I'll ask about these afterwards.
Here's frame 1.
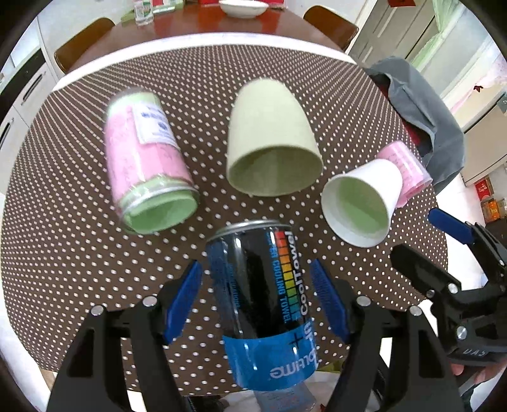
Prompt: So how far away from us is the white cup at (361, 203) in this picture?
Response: 7.0 inches

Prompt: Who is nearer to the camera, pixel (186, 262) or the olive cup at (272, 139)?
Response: the olive cup at (272, 139)

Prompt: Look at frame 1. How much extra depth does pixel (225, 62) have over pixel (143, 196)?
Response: 5.4 inches

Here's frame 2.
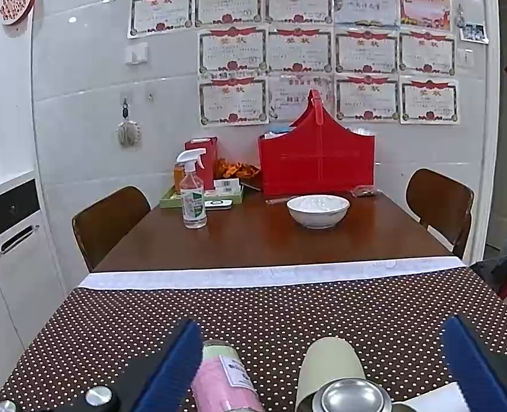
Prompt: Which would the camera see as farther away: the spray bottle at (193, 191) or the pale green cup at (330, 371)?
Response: the spray bottle

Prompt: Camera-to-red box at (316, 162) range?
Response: 49.0 inches

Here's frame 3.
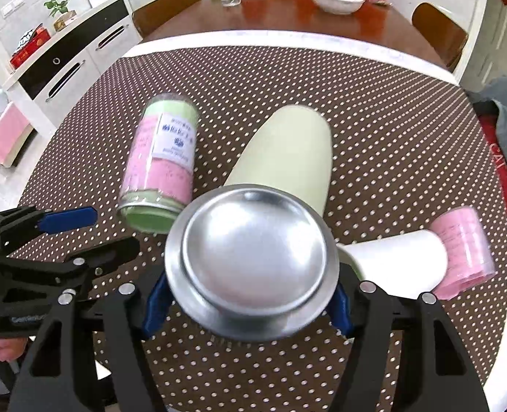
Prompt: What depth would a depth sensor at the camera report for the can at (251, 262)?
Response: 3.2 inches

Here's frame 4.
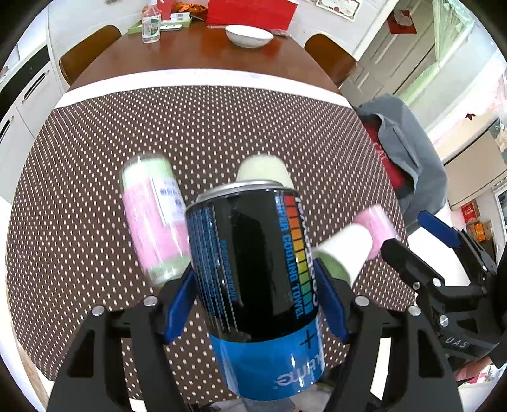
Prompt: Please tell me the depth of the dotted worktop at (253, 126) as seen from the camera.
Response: 12.3 inches

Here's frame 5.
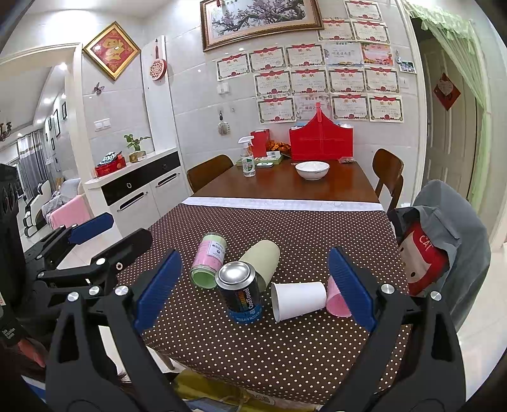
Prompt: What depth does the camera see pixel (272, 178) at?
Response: 38.0 inches

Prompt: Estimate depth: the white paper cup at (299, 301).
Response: 10.8 inches

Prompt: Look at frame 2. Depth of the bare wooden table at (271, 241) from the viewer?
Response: 34.0 inches

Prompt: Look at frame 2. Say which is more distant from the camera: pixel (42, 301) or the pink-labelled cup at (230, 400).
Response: pixel (42, 301)

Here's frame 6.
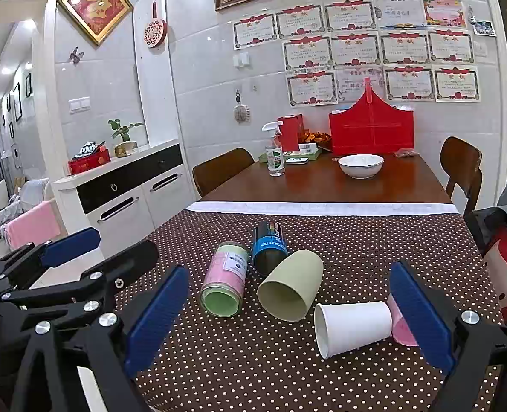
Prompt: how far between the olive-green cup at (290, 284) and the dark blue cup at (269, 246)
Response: 4.8 inches

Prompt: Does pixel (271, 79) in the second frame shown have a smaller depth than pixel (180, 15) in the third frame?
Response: no

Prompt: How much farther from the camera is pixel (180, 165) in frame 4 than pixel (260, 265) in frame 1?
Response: 6.3 inches

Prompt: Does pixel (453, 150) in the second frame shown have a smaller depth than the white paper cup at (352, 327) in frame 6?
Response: no

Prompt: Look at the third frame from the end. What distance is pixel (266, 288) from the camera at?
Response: 2.8 inches

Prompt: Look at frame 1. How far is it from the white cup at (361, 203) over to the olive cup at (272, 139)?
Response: 4.6 inches

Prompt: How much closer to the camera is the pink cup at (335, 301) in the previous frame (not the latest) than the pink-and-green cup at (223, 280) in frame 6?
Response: 4.3 inches

